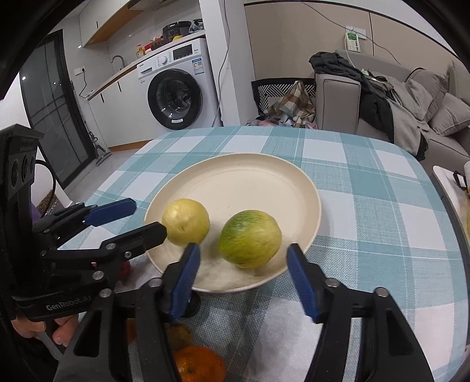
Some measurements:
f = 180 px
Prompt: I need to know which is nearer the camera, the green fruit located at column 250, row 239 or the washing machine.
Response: The green fruit

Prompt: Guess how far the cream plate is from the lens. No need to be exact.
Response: Roughly 243 millimeters

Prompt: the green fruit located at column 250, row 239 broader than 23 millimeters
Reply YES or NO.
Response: YES

